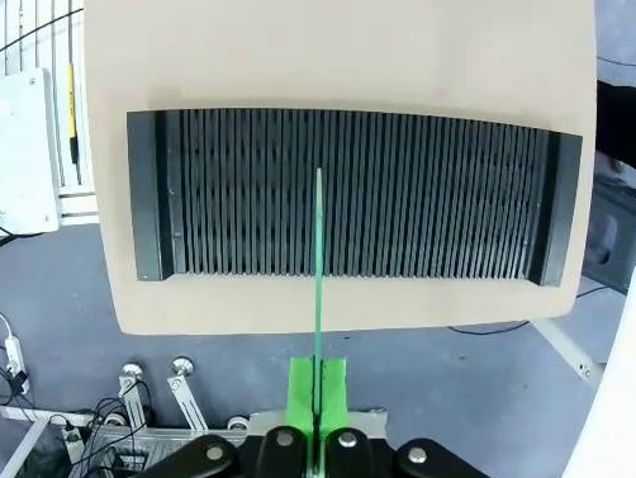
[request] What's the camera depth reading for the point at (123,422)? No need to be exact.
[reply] 1.5 meters.
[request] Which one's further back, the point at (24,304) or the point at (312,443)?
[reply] The point at (24,304).
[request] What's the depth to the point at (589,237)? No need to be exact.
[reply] 1.3 meters.
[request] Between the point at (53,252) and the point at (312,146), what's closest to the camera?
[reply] The point at (312,146).
